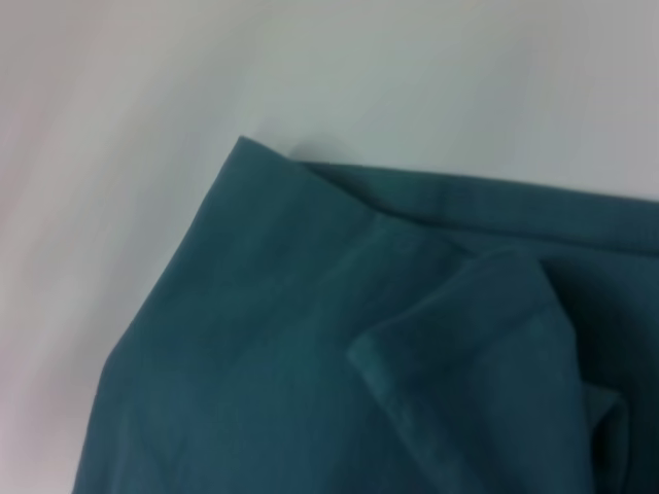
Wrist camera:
<question>What's farther from the viewpoint: the spot at pixel column 588, row 207 or the spot at pixel column 73, row 197? Format: JSON</question>
<answer>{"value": "spot at pixel column 73, row 197"}</answer>
<question>Is the spot at pixel column 48, row 63 in front of the spot at pixel column 129, row 181, as seen from the camera? Format: JSON</question>
<answer>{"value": false}</answer>
<question>The spot at pixel column 18, row 134 — depth, in metres? Format: JSON</question>
<answer>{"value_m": 0.515}</answer>
<question>need distance the spot at pixel column 73, row 197 to the spot at pixel column 18, row 134
(Unit: metres) Format: JSON</question>
<answer>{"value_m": 0.122}</answer>
<question>Distance of the spot at pixel column 487, row 51 from the lens, in metres? Format: JSON</question>
<answer>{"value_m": 0.286}</answer>
<question>What's the camera depth reading for the spot at pixel column 429, row 214, in metres? Format: JSON</question>
<answer>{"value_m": 0.266}</answer>
<question>Roughly how far is the spot at pixel column 588, row 207 from the spot at pixel column 429, row 214 in the actual scene, in metres? Format: JSON</question>
<answer>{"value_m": 0.063}</answer>
